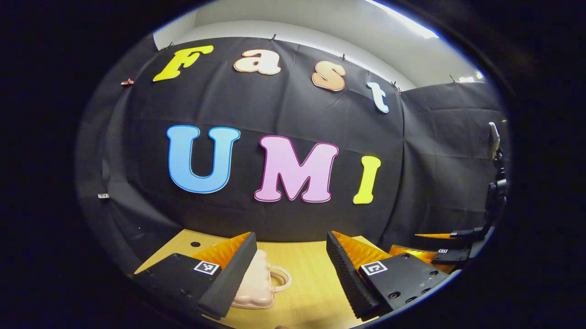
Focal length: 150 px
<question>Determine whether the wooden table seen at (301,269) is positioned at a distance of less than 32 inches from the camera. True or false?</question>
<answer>True</answer>
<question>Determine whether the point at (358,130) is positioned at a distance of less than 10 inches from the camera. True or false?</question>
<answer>False</answer>
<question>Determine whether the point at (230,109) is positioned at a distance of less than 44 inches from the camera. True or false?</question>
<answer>True</answer>
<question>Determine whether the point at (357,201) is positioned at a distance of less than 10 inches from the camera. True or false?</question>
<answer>False</answer>
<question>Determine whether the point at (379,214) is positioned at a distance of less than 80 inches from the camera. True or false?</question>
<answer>True</answer>
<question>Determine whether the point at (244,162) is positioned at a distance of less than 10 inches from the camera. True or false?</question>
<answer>False</answer>
